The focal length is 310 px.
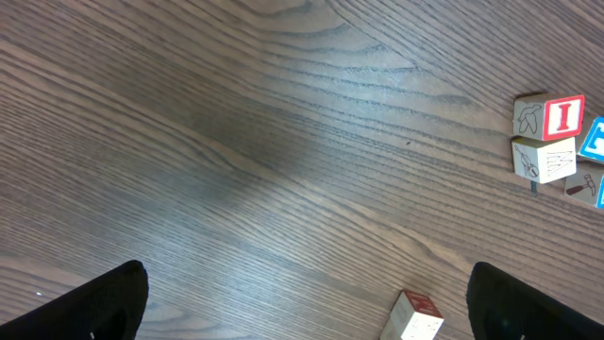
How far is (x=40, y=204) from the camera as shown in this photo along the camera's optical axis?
9.55 inches

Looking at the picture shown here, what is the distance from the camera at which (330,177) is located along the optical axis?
0.836 feet

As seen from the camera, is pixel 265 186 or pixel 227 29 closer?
pixel 227 29

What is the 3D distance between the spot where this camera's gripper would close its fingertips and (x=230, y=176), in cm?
16.6

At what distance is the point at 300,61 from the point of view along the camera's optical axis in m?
0.227

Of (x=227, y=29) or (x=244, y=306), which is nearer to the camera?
(x=227, y=29)

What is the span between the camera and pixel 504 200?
274mm

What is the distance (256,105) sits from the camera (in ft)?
0.766

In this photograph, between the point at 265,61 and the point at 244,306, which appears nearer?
the point at 265,61

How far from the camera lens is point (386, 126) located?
246 millimetres

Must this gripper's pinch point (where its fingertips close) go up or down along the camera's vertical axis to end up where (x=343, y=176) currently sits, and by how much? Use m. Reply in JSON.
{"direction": "up", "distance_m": 0.030}

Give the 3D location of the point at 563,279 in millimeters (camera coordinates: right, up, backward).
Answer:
(261, -108, -305)

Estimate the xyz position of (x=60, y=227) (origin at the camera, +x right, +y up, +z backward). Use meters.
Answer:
(-0.199, -0.046, -0.249)

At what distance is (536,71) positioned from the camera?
0.243 metres

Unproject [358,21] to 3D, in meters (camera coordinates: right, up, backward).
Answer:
(0.040, 0.109, -0.222)

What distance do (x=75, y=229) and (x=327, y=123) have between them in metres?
0.224

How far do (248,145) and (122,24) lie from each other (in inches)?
4.76

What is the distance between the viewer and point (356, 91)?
23.6 centimetres

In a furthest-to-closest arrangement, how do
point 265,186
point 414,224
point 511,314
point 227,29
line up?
point 414,224
point 265,186
point 227,29
point 511,314

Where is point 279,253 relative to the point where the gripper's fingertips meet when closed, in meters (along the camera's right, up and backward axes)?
(-0.020, -0.039, -0.176)

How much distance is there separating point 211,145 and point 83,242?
0.139 meters

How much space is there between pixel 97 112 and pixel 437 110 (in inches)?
10.30

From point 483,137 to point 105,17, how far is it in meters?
0.302

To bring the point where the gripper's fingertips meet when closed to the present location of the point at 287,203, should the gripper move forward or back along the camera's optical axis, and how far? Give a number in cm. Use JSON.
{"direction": "forward", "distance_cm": 16.3}

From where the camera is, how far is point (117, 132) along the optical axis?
0.231 m

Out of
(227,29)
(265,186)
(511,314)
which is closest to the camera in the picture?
(511,314)

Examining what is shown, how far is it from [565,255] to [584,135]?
13.5 centimetres
